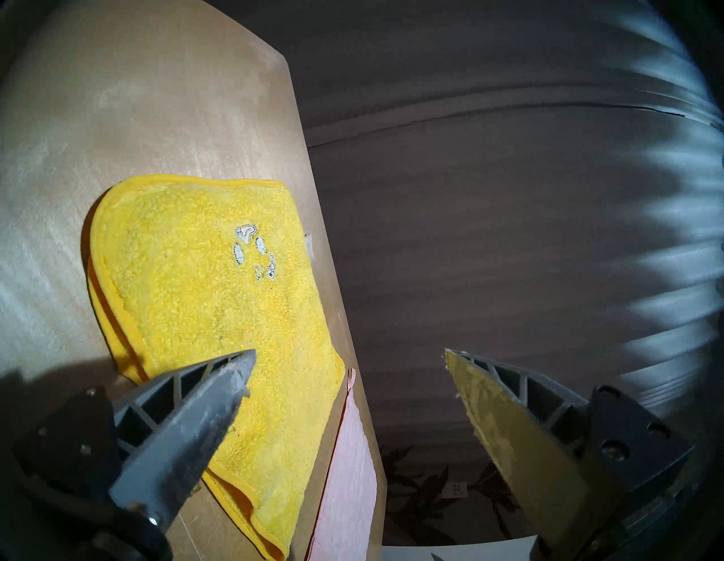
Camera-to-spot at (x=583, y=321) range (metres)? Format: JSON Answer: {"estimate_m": 1.09}
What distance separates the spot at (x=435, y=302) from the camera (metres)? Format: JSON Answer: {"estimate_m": 1.15}
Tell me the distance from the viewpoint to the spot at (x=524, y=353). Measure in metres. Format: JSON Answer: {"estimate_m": 1.18}
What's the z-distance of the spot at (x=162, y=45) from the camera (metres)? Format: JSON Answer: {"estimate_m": 0.17}
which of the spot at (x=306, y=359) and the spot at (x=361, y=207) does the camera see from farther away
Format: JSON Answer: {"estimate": "spot at (x=361, y=207)"}
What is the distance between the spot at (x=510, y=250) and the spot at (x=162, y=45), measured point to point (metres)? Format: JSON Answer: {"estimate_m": 1.14}
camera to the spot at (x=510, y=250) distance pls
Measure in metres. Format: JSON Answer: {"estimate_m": 1.03}
